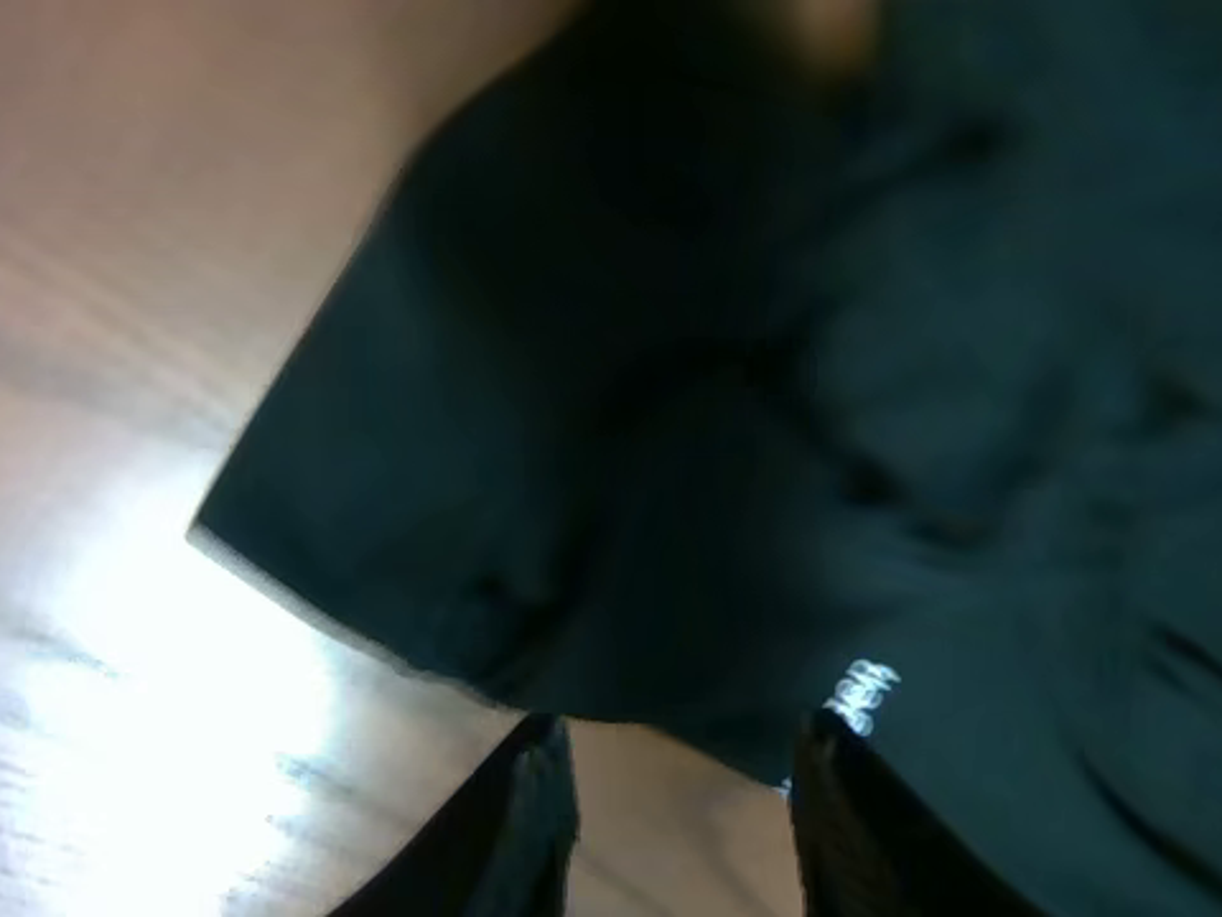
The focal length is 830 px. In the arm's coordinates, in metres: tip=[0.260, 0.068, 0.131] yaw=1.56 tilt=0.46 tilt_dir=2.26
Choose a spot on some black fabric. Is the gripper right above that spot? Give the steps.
Black fabric: at (922, 373)
Spot straight below the gripper: (495, 499)
Error right in the image ≈ 0.134 m
Error up in the image ≈ 0.033 m
Image right, in the arm's axes = (cos(yaw), sin(yaw)) = (cos(1.56), sin(1.56)) = (0.011, 1.000)
Image up, in the arm's axes = (-sin(yaw), cos(yaw)) = (-1.000, 0.011)
Move = error right × image right + error up × image up = 0.134 × (0.011, 1.000) + 0.033 × (-1.000, 0.011) = (-0.032, 0.134) m
Goal = tip + move = (0.260, 0.068) + (-0.032, 0.134) = (0.228, 0.202) m
Length of the move = √((-0.032)² + 0.134²) = 0.138 m
Lined up (within 0.02 m)? 0.138 ≥ 0.02, so no
